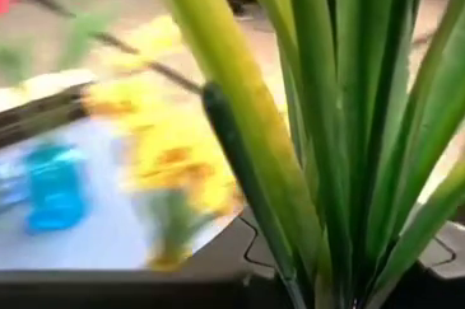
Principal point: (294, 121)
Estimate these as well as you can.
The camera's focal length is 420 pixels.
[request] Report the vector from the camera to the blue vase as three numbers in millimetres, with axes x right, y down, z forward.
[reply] (-268, 50, 467)
